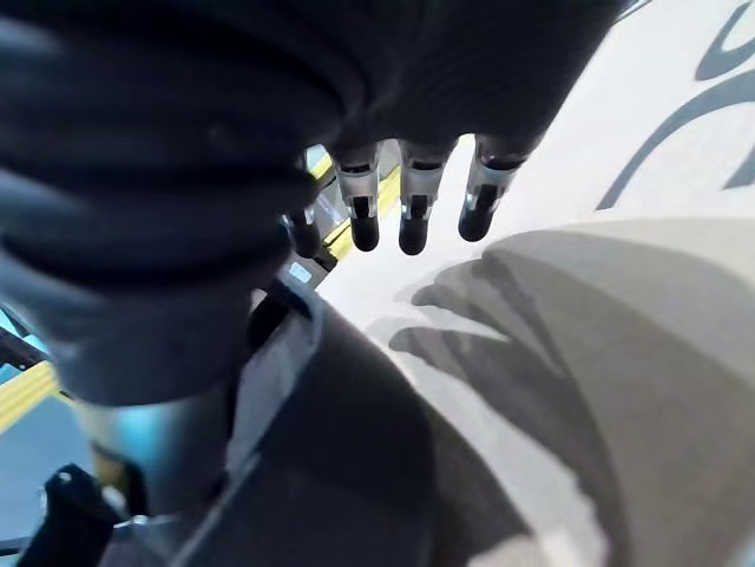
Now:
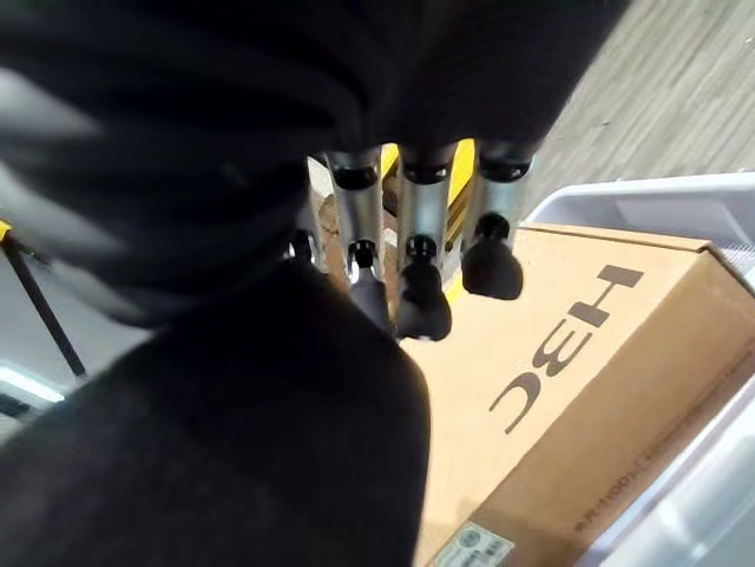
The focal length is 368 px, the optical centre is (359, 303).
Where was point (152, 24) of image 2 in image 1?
on the gripper
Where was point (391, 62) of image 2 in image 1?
on the gripper
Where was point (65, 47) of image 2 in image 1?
on the gripper
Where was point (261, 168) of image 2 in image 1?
on the gripper
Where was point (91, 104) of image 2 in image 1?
on the gripper
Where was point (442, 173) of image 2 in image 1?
on the gripper
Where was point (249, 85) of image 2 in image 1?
on the gripper
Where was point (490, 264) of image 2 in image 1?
moved
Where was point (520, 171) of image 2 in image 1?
on the gripper
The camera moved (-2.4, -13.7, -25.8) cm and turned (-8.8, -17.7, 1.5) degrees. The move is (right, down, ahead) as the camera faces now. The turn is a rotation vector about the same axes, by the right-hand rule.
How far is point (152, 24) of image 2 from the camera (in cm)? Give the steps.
Same point in image 1: it moves with the camera, so can't triangulate
Depth by eye ≈ 4.3 cm
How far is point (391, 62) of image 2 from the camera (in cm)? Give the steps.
Same point in image 1: it moves with the camera, so can't triangulate
Depth by eye ≈ 6.3 cm
